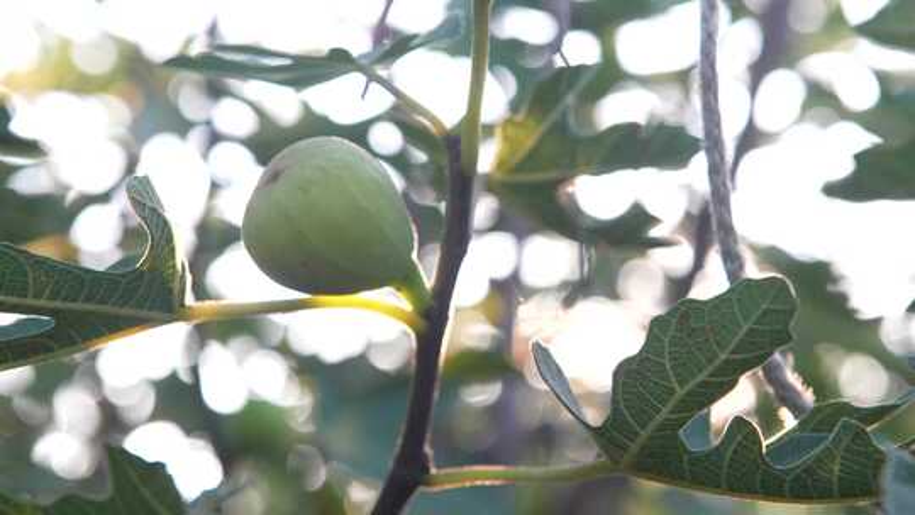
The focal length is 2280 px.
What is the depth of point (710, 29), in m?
0.570
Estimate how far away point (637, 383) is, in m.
0.530
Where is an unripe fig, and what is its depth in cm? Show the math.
Position in the image: (331, 222)
Opposite edges: (261, 178), (424, 282)
Size in the image = √((424 − 261)² + (282 − 178)²) = 193 px
True size ≈ 4.6 cm
Distance = focal length × true size / size in the image = 2280 × 4.6 / 193 = 54.3 cm
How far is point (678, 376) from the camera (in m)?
0.525
